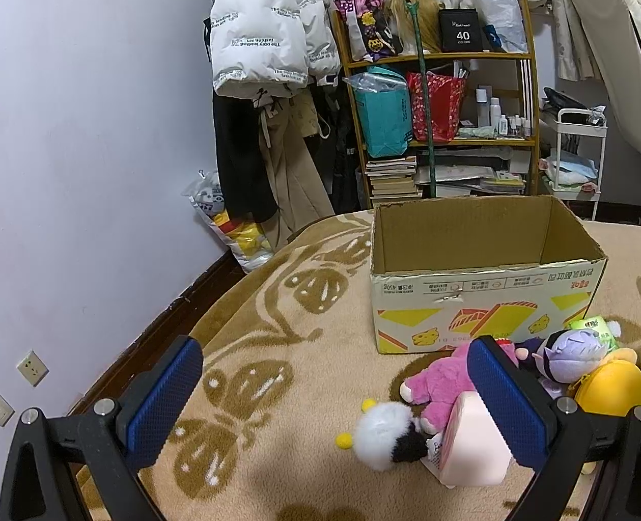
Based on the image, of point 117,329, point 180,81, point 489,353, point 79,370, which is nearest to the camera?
point 489,353

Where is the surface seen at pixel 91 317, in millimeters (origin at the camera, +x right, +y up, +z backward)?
(-765, -196, -832)

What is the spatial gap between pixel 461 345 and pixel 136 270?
3.515 ft

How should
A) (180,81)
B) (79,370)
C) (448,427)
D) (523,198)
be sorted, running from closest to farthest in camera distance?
(448,427) → (523,198) → (79,370) → (180,81)

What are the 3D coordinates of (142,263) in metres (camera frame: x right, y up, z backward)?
(-0.649, -0.015, -1.018)

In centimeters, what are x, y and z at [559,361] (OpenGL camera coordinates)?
(20.2, -9.0, -20.0)

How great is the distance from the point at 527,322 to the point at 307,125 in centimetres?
105.0

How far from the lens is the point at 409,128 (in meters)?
1.032

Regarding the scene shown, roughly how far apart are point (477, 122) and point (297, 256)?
94.9cm

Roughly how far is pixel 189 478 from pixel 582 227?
1.622ft

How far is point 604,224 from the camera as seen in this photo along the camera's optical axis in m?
0.423

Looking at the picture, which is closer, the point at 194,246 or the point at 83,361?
the point at 83,361

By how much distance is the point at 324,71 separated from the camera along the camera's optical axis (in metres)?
0.909

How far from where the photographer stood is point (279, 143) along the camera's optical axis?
1074 mm

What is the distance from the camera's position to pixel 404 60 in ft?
2.962

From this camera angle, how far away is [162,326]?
1.087m

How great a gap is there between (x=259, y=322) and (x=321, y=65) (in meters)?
0.863

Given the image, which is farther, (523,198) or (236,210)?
(236,210)

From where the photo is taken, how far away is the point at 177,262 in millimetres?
1162

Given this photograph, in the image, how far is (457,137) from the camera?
3.305 feet

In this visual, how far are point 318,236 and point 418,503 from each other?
0.519 m

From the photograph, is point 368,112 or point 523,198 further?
point 368,112

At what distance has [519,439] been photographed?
0.063 metres
